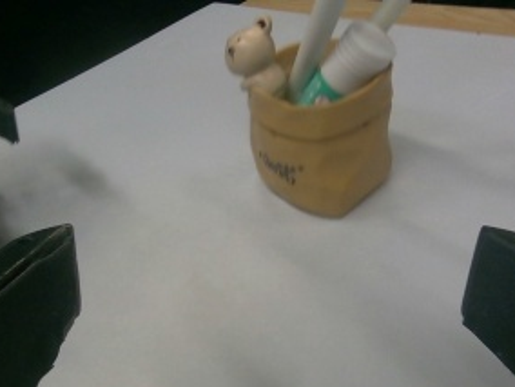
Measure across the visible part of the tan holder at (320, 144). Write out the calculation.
Actual span ≈ 7.5 cm
Edges: (255, 159), (386, 139)
Span in pixels = √((386 − 255)² + (159 − 139)²) = 133 px
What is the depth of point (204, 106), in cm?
37.4
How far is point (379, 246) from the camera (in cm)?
21.1
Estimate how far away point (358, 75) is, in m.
0.188
